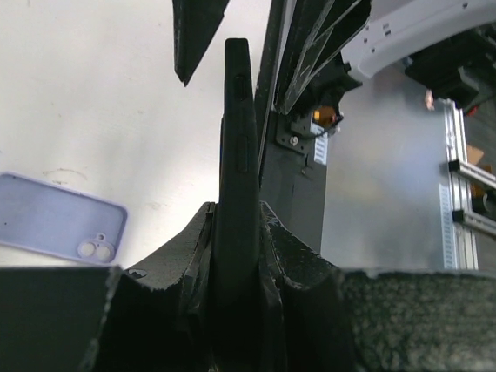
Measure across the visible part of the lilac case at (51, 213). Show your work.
Physical size ≈ 7.3 cm
Edge pixels: (41, 251), (59, 188)
Size in pixels = sqrt((59 - 41)^2 + (251 - 188)^2) = 66 px
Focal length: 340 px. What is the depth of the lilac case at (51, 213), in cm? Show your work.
Depth = focal length * physical size / size in pixels = 340 * 7.3 / 66 = 37.6 cm
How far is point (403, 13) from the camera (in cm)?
44.6
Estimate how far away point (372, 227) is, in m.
0.623
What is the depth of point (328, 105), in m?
0.572
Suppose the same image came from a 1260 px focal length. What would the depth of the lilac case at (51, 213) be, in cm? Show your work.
Depth = focal length * physical size / size in pixels = 1260 * 7.3 / 66 = 139.4 cm
